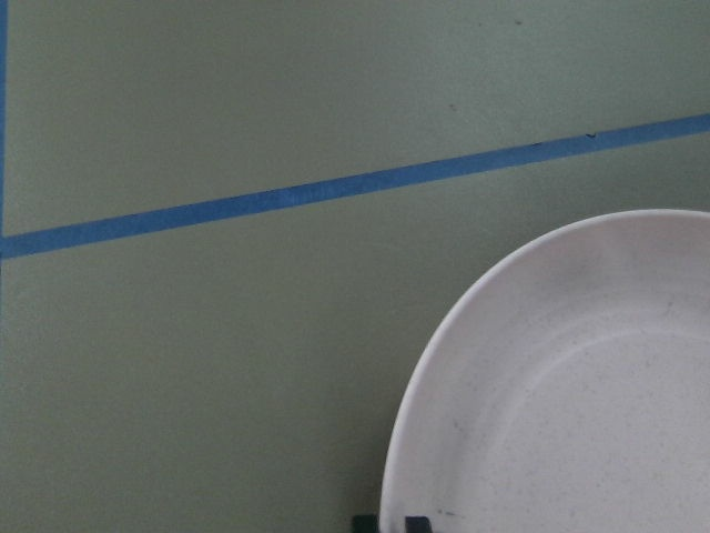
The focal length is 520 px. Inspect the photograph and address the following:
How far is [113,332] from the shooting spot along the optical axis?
197 mm

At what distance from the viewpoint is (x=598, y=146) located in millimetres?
247

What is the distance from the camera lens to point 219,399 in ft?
0.623

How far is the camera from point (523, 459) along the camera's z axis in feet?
0.610

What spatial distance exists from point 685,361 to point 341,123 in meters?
0.177

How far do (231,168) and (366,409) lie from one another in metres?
0.119

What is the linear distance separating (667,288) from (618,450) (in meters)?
0.066

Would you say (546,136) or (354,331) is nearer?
(354,331)

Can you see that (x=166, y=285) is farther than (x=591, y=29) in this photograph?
No

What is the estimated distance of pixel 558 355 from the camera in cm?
20.0

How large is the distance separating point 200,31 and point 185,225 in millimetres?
110

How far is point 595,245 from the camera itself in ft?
0.640

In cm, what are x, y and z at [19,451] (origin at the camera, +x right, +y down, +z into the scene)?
(-11.7, 6.3, 17.8)

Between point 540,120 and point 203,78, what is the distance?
164mm

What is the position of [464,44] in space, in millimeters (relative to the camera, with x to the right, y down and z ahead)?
(56, -116, 267)

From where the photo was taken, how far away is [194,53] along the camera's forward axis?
0.253 metres

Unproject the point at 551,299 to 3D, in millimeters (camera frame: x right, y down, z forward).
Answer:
(75, 11, 198)

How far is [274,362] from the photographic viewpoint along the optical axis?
7.73 inches

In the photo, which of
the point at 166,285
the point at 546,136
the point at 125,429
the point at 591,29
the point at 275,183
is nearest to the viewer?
the point at 125,429

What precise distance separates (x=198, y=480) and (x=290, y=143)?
5.69 inches

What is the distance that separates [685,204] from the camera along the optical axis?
237mm

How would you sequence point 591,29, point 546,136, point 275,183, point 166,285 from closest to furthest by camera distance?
1. point 166,285
2. point 275,183
3. point 546,136
4. point 591,29

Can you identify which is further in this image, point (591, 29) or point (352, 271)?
point (591, 29)
